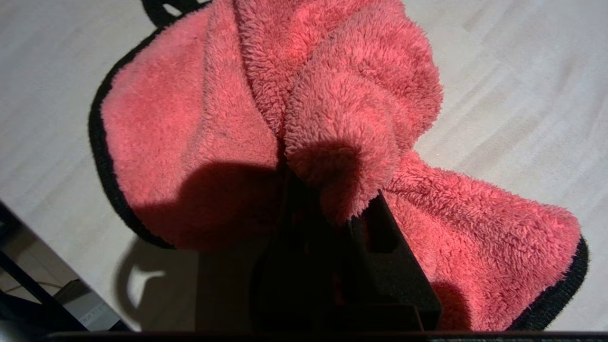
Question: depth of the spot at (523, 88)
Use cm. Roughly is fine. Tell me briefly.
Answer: Looks like 14 centimetres.

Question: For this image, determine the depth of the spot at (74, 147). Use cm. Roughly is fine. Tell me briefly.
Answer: I'd estimate 15 centimetres.

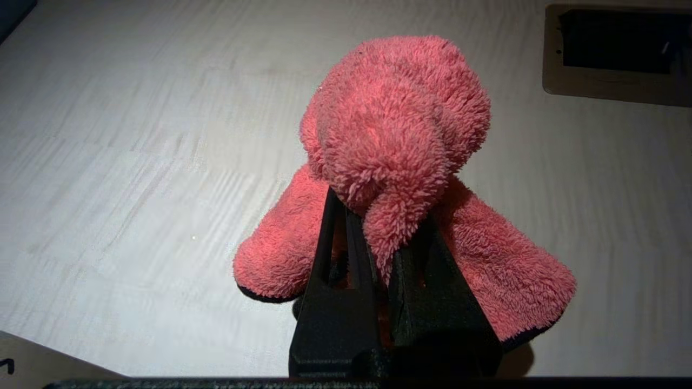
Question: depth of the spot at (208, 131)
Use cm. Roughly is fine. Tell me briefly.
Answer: Looks like 40 centimetres.

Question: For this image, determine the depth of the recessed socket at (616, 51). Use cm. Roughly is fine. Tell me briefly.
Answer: I'd estimate 36 centimetres.

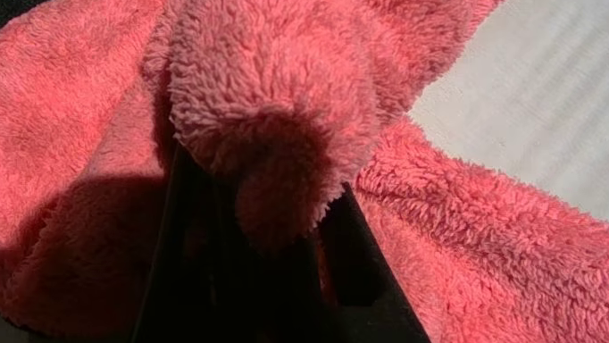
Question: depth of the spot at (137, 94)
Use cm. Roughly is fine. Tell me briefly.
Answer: Looks like 12 centimetres.

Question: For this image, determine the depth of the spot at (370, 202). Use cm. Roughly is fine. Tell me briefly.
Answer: I'd estimate 13 centimetres.

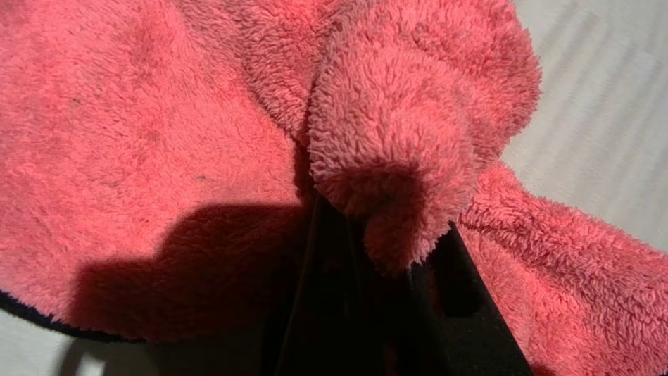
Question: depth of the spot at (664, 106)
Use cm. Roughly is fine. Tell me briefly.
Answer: Looks like 15 centimetres.

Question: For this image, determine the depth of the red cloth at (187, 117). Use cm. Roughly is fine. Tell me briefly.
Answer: I'd estimate 13 centimetres.

